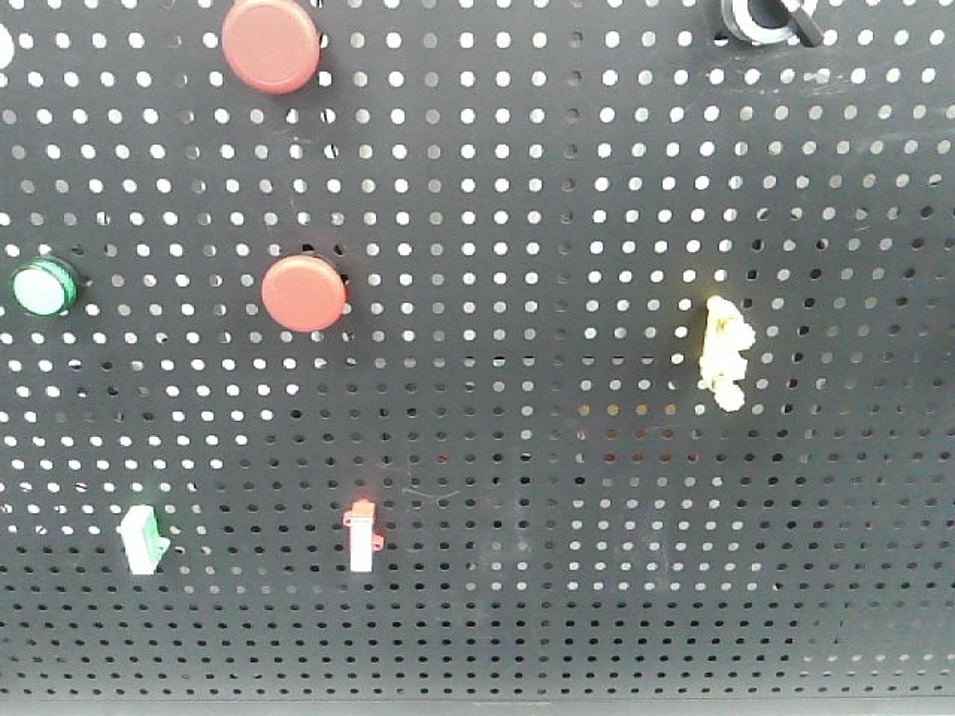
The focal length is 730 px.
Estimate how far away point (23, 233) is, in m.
0.354
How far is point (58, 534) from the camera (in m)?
0.437
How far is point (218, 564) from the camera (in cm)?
45.0
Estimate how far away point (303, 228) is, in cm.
35.5
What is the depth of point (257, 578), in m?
0.455
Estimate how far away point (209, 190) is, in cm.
34.8
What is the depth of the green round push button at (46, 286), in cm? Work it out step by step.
Edge pixels: (14, 286), (78, 286)
True span ≈ 2.9 cm
Span in pixels = 78 - 14 = 64 px
Depth = focal length × true span / span in pixels = 730 × 2.9 / 64 = 33.1 cm
